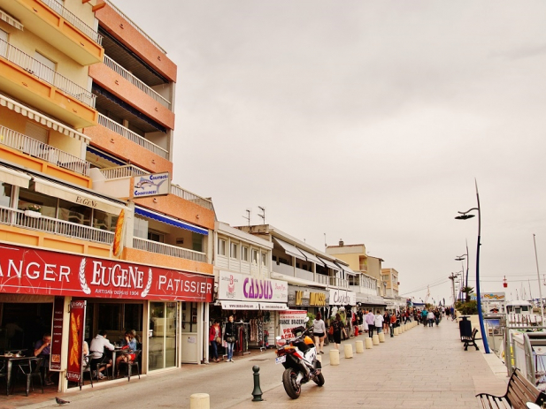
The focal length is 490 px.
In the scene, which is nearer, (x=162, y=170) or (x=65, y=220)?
(x=65, y=220)

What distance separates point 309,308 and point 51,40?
2339 centimetres

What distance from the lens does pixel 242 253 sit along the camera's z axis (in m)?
24.8

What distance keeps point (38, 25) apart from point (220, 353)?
1491 cm

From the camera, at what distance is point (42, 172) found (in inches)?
575

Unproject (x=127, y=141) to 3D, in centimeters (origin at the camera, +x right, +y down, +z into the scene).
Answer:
(-604, -261, 2017)

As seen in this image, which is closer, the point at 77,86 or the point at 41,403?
the point at 41,403

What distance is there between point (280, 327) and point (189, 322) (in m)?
7.61

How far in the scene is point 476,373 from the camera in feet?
47.3

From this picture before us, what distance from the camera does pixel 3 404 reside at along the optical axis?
11055 millimetres

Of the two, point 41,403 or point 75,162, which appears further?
point 75,162

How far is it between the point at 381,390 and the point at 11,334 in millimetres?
11964

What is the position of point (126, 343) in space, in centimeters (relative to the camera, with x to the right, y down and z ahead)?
(-470, 447, 1561)

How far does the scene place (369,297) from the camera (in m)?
50.0

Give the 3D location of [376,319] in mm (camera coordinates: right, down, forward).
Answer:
(6008, 6688, 28603)

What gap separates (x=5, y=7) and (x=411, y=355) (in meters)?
19.2

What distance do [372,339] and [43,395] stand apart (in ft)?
57.4

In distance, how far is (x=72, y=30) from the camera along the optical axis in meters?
16.9

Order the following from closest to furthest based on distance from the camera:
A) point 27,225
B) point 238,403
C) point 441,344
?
point 238,403 → point 27,225 → point 441,344

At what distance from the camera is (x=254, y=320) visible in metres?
25.1

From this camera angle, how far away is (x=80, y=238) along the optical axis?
14.5 metres

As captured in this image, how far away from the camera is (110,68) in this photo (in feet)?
65.3

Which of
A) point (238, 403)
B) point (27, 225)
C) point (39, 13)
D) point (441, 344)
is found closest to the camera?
point (238, 403)
